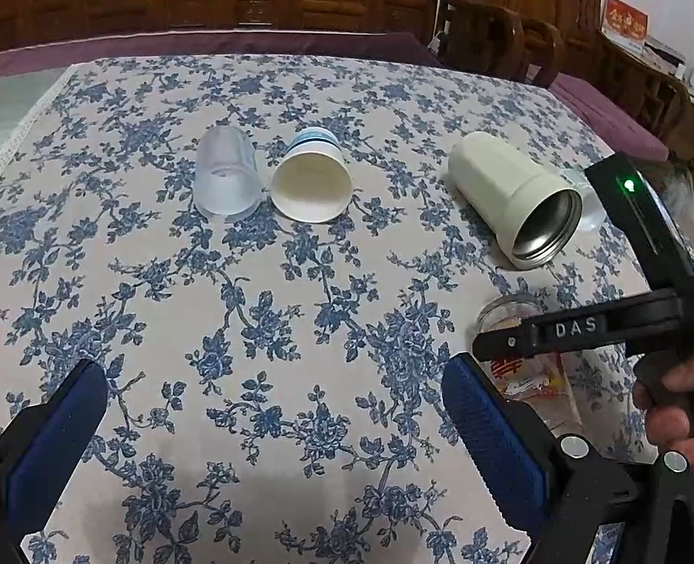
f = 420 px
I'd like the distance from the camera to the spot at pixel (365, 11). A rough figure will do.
approximately 1.17 m
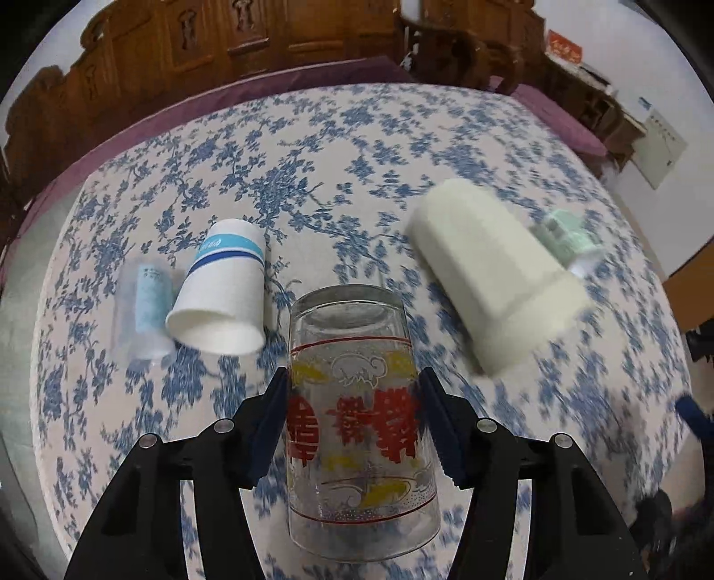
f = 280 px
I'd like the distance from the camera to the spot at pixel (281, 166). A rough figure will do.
approximately 0.28 m
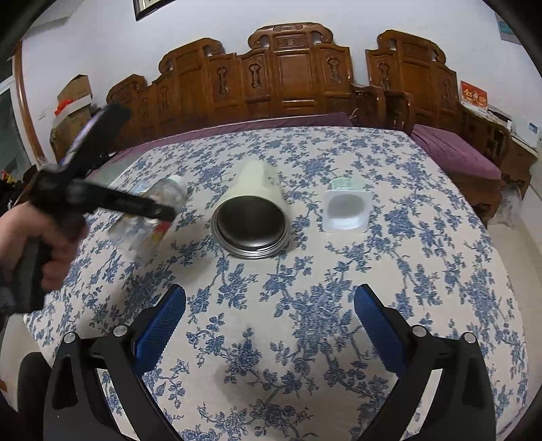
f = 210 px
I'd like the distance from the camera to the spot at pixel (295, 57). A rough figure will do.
approximately 0.94 m
